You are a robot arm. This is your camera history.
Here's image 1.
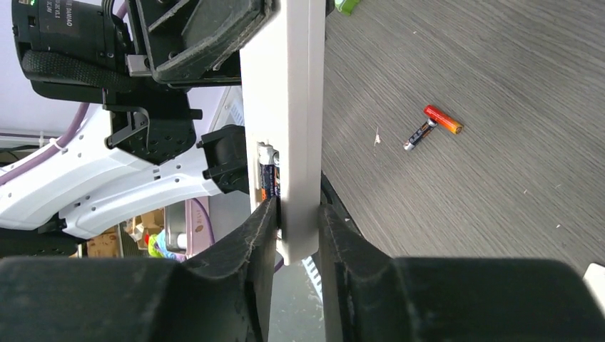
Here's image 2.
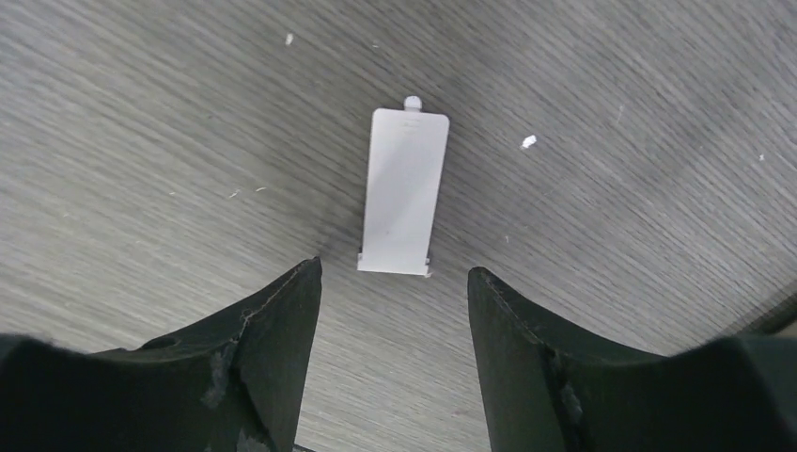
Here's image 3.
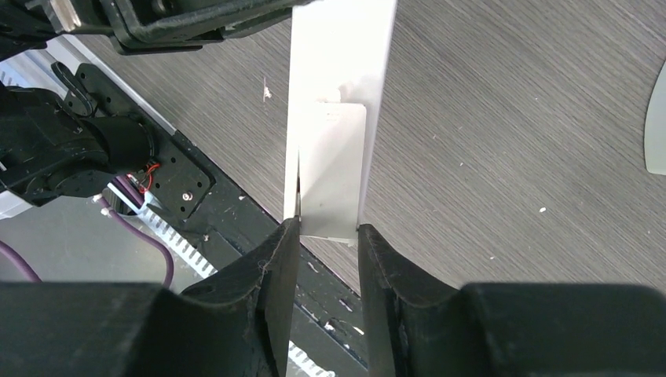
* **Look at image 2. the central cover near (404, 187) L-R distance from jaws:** Right by 0.4cm
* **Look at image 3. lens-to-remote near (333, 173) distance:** 13.8cm
